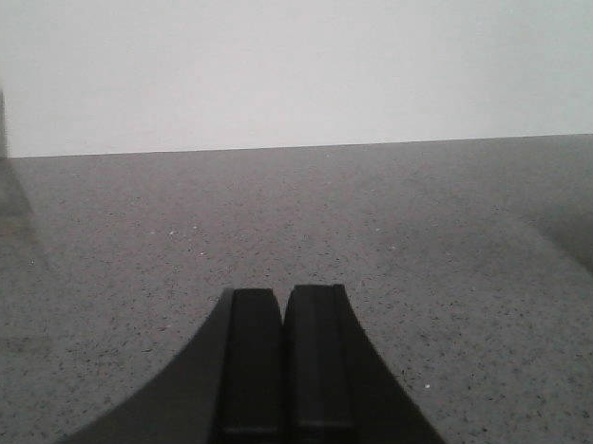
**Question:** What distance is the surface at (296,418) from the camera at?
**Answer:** 71 mm

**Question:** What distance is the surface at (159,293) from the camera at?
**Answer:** 337 mm

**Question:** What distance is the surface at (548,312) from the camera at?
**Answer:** 312 mm

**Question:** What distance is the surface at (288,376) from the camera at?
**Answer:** 81 mm

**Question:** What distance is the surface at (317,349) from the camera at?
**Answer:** 87 mm

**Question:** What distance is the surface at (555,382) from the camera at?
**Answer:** 256 mm

